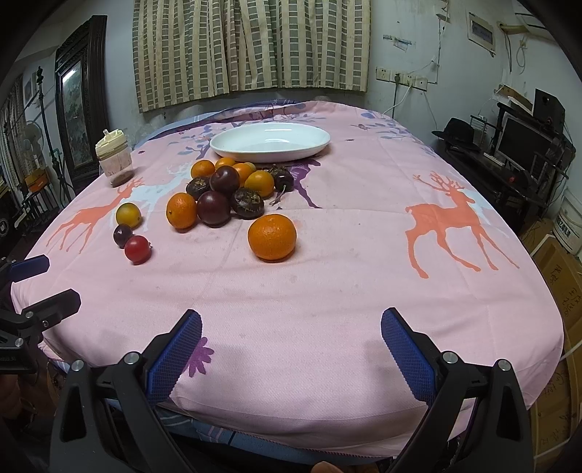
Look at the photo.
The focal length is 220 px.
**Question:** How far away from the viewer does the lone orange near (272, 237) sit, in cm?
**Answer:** 19.6 centimeters.

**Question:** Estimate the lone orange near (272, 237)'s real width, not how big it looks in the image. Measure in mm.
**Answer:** 45 millimeters.

